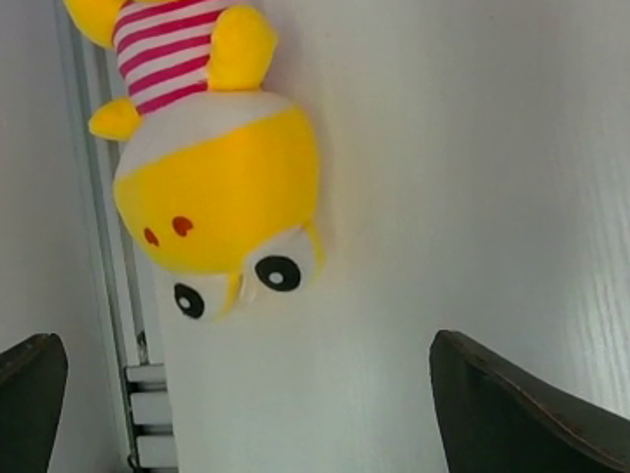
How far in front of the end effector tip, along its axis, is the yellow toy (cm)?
15.9 centimeters

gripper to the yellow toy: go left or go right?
left

